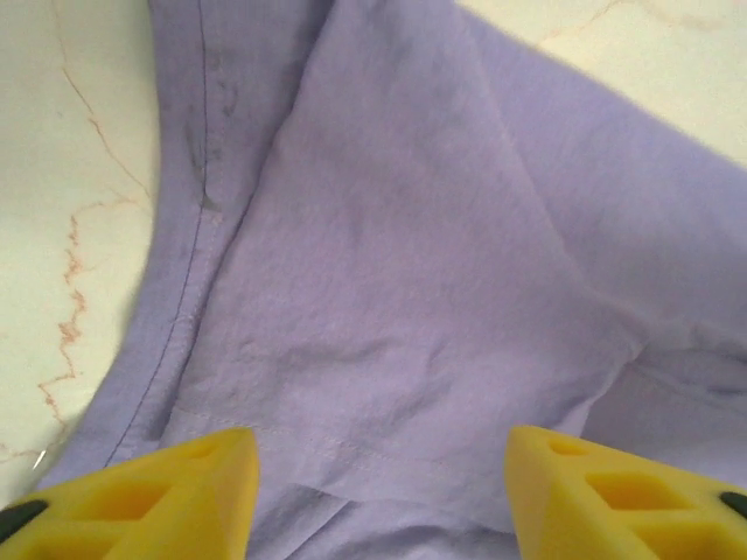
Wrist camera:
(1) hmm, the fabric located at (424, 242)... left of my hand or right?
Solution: Right, no doubt.
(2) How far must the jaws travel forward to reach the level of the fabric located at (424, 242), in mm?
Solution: Around 122 millimeters forward.
